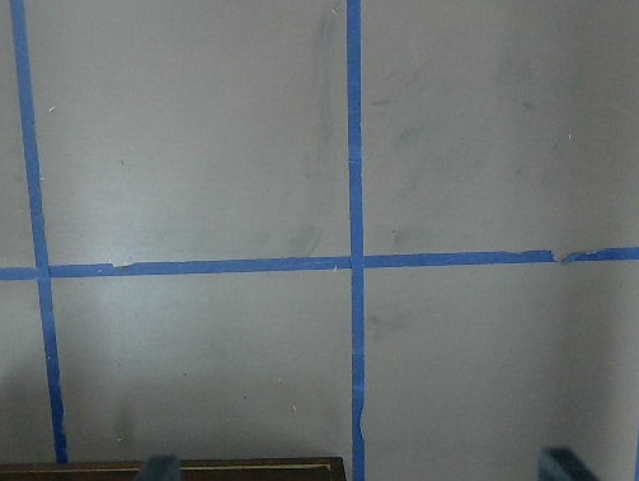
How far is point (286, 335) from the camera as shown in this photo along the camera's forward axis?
0.465 metres

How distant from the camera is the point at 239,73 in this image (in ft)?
1.426

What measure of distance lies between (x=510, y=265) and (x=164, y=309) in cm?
27.2

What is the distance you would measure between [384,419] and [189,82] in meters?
0.304

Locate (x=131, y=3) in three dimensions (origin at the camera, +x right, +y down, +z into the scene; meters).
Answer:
(-0.135, -0.171, 0.425)

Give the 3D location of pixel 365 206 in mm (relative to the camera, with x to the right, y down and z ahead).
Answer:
(35, -26, 452)

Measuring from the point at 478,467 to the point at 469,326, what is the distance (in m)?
0.122

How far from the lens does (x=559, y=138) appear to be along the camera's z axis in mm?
448

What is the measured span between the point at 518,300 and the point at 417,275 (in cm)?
8.4

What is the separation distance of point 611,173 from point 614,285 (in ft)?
0.289

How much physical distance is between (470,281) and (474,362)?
0.066 metres

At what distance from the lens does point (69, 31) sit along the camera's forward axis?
427 mm

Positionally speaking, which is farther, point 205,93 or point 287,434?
point 287,434

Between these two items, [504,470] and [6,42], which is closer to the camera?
[6,42]

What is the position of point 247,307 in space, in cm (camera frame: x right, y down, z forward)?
(-5.7, 5.2, 46.1)

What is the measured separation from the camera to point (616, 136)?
17.70 inches

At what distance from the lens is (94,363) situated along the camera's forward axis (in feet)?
1.523

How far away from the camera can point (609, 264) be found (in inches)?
18.28

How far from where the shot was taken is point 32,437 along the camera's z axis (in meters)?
0.472

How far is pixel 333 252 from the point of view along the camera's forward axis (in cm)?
45.6

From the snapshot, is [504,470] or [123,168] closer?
[123,168]
